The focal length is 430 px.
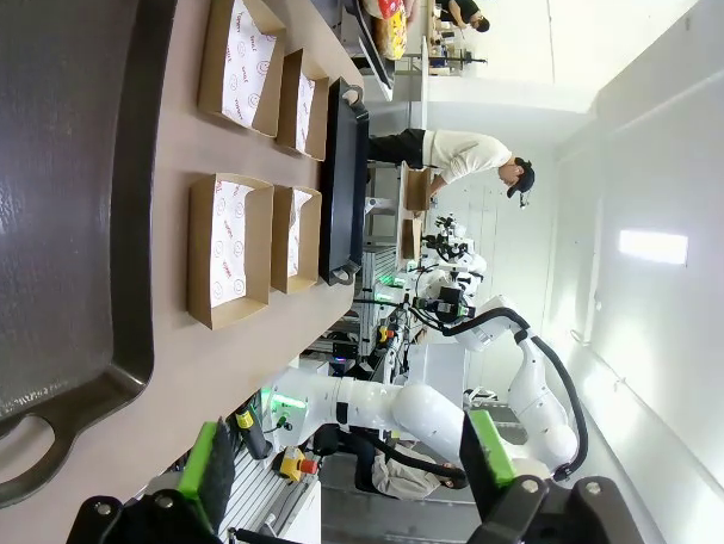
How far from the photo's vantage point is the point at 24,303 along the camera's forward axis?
0.662ft

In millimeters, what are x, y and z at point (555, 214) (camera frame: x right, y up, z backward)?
(2195, 665, -4561)

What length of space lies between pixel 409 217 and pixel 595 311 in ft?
7.584

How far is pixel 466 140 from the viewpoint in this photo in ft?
7.682

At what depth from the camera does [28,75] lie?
0.181m

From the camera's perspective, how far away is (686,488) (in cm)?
187.2

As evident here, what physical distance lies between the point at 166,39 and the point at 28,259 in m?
0.184

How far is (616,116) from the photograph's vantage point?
10.695 ft

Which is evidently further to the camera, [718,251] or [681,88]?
[681,88]

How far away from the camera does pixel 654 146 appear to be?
266.4cm

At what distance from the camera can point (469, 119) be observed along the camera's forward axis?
13.791 ft

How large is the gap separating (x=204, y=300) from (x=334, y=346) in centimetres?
241.2

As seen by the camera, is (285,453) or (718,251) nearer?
(285,453)

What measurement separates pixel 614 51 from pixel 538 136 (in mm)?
1297

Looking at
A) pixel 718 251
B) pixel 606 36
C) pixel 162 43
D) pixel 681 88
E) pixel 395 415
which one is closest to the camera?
pixel 162 43

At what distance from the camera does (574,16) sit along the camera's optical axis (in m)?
3.459

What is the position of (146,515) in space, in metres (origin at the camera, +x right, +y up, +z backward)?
(-0.051, -0.058, -0.082)

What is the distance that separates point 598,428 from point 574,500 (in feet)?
13.336

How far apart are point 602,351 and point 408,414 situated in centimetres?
329.3

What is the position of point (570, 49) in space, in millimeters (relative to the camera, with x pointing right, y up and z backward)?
(2086, 2232, -3584)

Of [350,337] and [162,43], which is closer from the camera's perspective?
[162,43]

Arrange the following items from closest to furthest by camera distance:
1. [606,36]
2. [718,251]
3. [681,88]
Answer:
[718,251], [681,88], [606,36]

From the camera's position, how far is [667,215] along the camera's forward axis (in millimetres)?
2520
